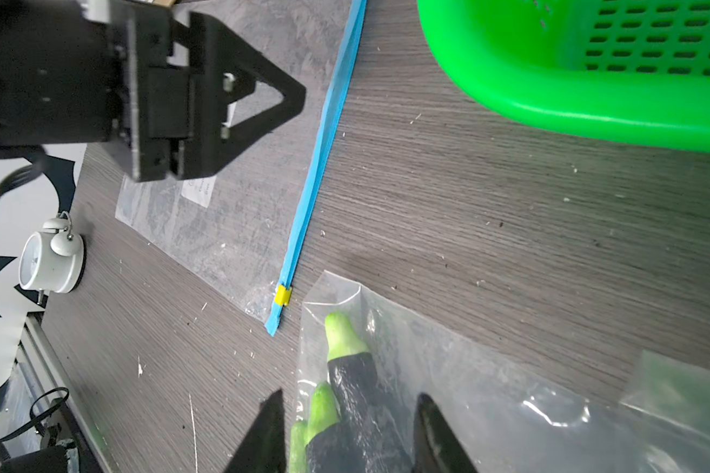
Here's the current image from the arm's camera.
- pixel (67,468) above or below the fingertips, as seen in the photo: Below.
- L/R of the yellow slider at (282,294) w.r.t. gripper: Left.
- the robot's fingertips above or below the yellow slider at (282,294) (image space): Below.
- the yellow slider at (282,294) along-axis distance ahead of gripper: 6.0 inches.
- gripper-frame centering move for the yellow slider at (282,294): Left: 2.2 inches and down: 3.6 inches.
